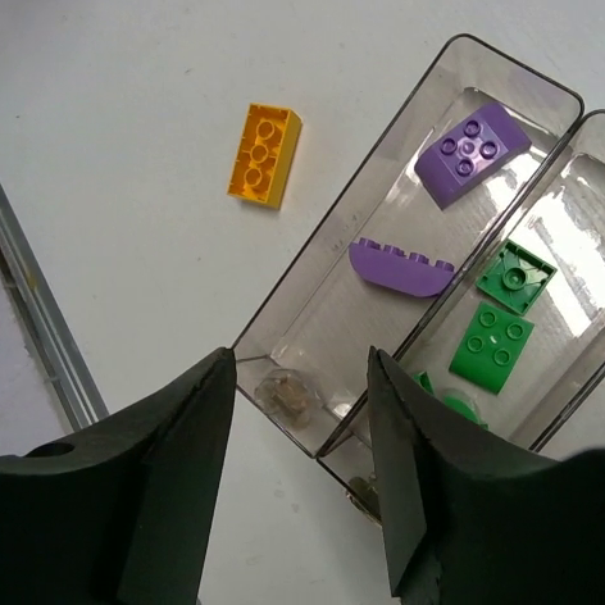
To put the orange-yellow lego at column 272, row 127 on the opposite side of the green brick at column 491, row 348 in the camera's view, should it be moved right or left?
Right

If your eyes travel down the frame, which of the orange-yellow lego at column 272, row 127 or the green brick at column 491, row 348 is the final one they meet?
The green brick

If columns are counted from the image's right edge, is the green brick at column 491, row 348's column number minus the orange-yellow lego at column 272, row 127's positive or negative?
Negative

